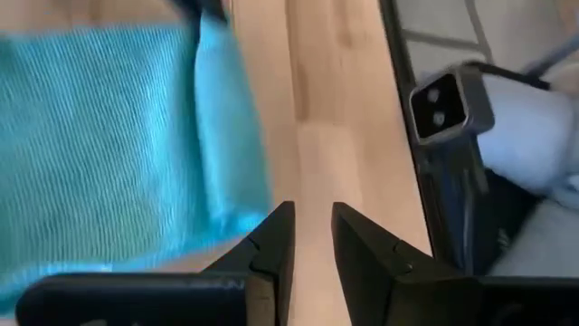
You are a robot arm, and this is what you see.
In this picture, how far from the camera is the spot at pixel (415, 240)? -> 208 millimetres, roughly.
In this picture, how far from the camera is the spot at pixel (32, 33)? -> 159 millimetres, roughly.
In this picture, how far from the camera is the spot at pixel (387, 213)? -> 206 millimetres, roughly.
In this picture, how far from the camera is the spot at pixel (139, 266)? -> 146 millimetres, roughly.
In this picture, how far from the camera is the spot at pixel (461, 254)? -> 218 millimetres, roughly.
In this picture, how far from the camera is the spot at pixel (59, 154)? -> 147 millimetres, roughly.
